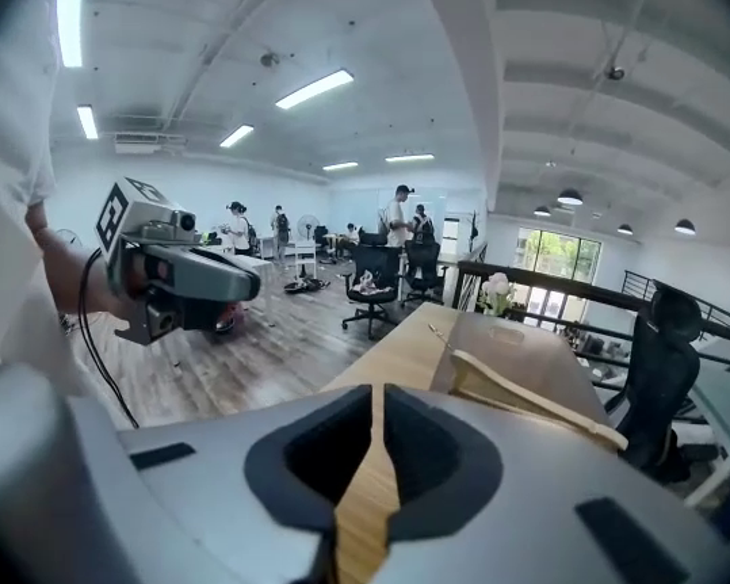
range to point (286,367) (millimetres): 1667
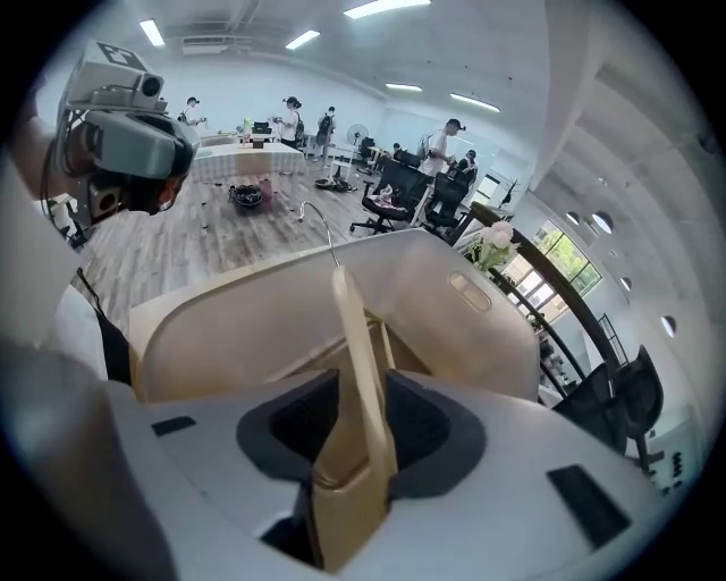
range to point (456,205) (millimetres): 2028
